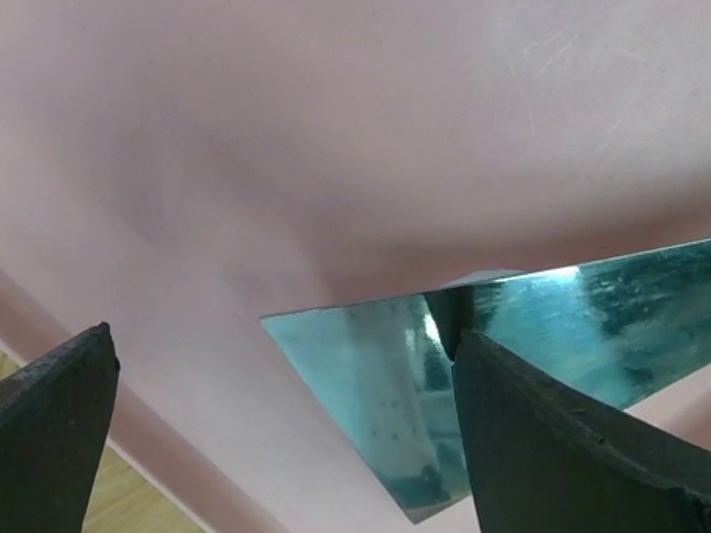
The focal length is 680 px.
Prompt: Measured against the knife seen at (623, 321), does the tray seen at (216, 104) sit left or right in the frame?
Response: left

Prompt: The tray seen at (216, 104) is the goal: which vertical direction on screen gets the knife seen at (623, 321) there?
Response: up

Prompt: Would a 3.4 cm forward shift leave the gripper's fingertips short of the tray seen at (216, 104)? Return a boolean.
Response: true

